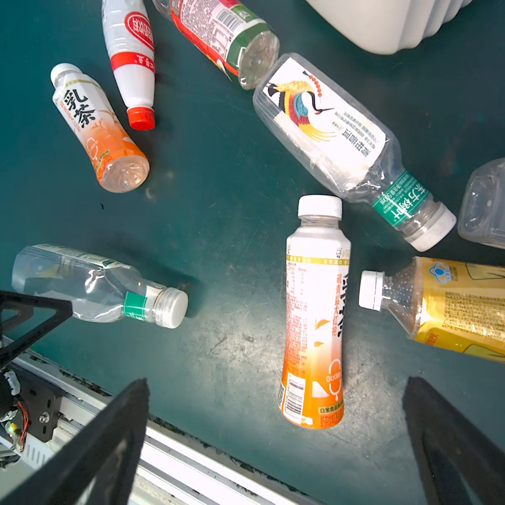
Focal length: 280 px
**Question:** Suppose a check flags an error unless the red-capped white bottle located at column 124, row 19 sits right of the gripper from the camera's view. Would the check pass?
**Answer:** no

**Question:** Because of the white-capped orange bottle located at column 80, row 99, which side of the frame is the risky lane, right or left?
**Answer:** left

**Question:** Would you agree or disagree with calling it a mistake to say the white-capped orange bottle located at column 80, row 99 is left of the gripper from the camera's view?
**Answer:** disagree

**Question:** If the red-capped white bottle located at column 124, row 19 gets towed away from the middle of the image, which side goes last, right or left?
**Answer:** right

